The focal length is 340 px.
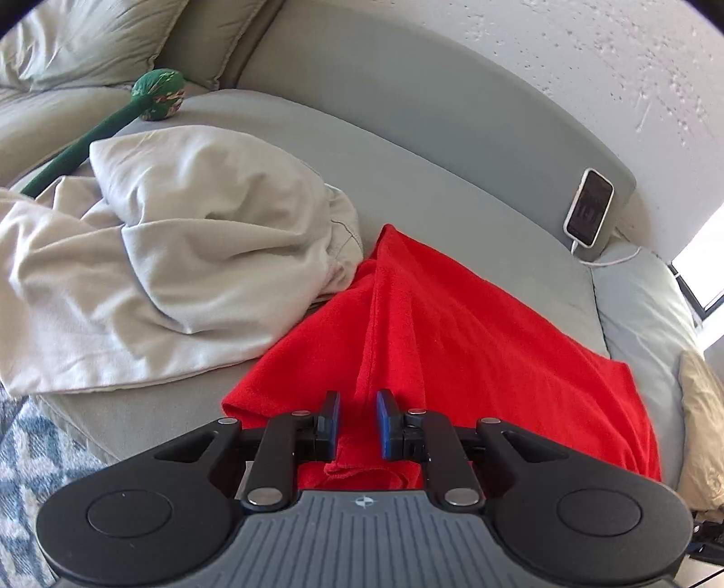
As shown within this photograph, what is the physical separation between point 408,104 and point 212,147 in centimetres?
50.2

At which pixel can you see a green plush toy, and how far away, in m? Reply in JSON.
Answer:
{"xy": [159, 93], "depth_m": 0.301}

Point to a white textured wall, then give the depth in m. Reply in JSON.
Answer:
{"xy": [565, 68], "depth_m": 0.494}

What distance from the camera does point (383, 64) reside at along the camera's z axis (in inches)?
20.29

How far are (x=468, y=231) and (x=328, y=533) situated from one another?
0.442 m

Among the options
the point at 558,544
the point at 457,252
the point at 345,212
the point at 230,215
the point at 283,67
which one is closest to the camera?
the point at 558,544

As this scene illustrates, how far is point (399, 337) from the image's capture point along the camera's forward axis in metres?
0.177

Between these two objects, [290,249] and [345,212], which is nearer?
[290,249]

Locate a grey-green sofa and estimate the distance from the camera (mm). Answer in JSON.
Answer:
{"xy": [420, 180], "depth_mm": 477}

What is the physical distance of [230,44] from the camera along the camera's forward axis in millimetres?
468

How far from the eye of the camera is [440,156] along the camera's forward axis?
22.67 inches

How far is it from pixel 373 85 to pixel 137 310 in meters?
0.604

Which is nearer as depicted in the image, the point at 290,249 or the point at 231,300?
the point at 231,300

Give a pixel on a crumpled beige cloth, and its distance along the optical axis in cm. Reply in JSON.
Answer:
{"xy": [180, 253], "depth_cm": 15.8}

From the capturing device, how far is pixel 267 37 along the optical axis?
1.656ft

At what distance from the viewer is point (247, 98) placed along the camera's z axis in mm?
468

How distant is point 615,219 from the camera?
1.865 ft

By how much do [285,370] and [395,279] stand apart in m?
0.092

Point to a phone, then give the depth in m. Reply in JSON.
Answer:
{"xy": [589, 207], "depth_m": 0.554}

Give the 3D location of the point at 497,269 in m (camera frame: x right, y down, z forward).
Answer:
(0.171, -0.063, 0.409)

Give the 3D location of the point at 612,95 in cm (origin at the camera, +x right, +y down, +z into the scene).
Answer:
(57.4, -51.7, 48.7)

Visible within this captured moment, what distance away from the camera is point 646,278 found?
521mm

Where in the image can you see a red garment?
[452,343]
